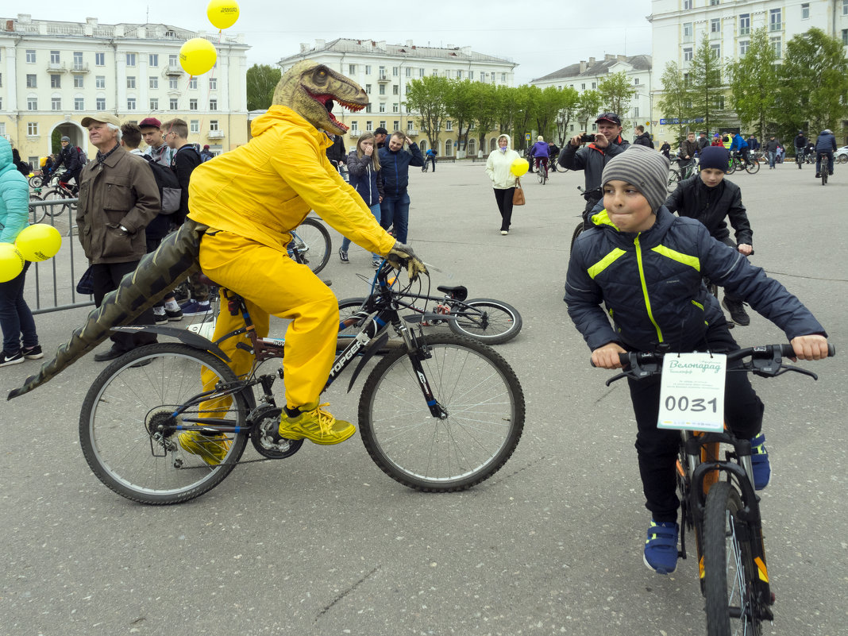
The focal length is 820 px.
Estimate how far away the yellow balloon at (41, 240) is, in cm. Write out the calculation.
Edge pixels: (14, 242), (61, 242)
Real size ≈ 35.9 cm
Size in pixels = 61 - 14 = 47 px
Depth = focal length × real size / size in pixels = 820 × 35.9 / 47 = 626.3 cm
